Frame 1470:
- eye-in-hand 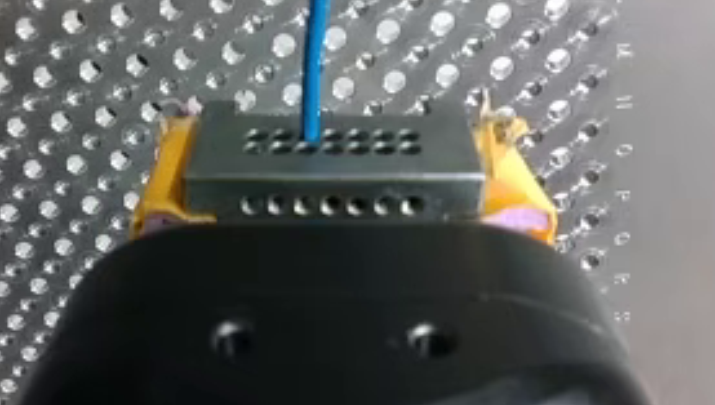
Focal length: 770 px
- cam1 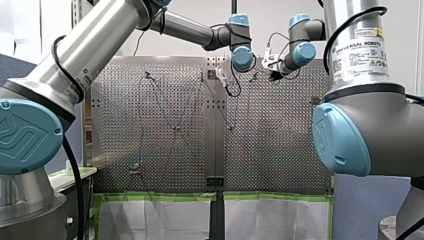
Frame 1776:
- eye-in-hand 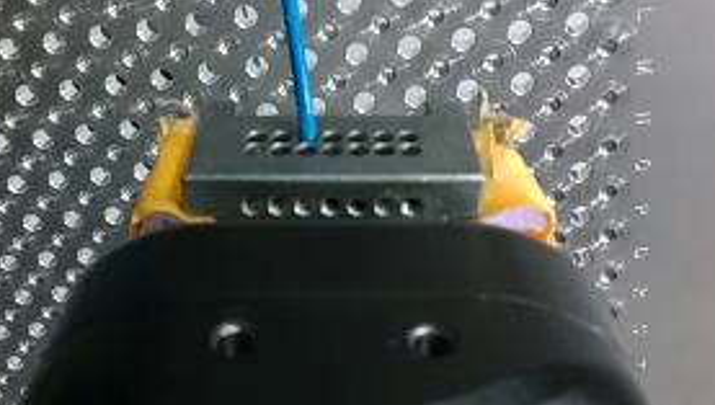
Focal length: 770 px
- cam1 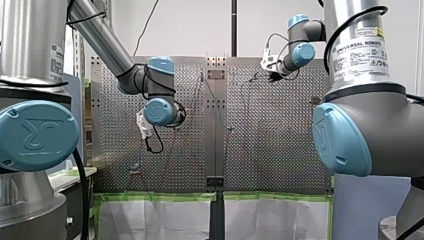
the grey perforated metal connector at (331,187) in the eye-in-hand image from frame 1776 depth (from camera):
11.2cm
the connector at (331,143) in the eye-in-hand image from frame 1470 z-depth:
11.7cm
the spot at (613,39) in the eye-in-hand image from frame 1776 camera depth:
28.6cm
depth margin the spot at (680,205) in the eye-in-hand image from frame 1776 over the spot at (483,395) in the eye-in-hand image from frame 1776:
24.1cm
